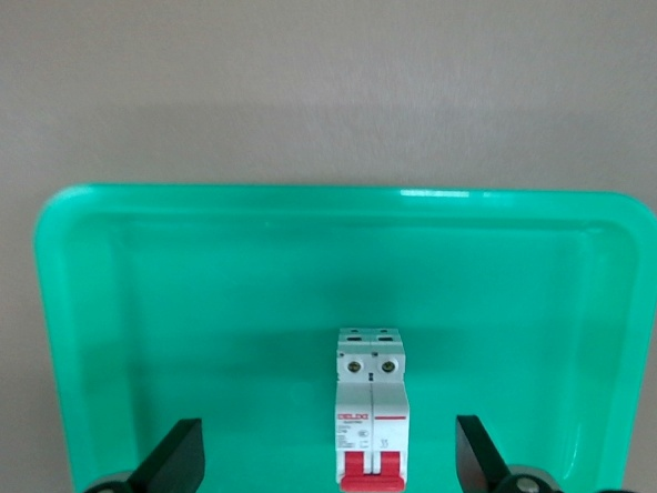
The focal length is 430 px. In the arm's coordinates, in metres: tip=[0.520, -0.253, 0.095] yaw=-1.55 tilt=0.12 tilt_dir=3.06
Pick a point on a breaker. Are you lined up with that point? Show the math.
Breaker: pixel (373, 406)
Where the gripper would land: (337, 352)
Offset right in the picture ≈ 0.018 m
Offset up in the picture ≈ -0.017 m
Picture right, in the arm's axes = (cos(yaw), sin(yaw)) = (cos(-1.55), sin(-1.55)) = (0.021, -1.000)
Picture up, in the arm's axes = (-sin(yaw), cos(yaw)) = (1.000, 0.021)
Move = offset right · picture right + offset up · picture up = 0.018 · (0.021, -1.000) + (-0.017) · (1.000, 0.021) = (-0.017, -0.018) m
New position = tip + move = (0.520, -0.253) + (-0.017, -0.018) = (0.503, -0.271) m
Length of the move = √((-0.017)² + (-0.018)²) = 0.025 m
Lined up (within 0.02 m)? 0.025 ≥ 0.02, so no
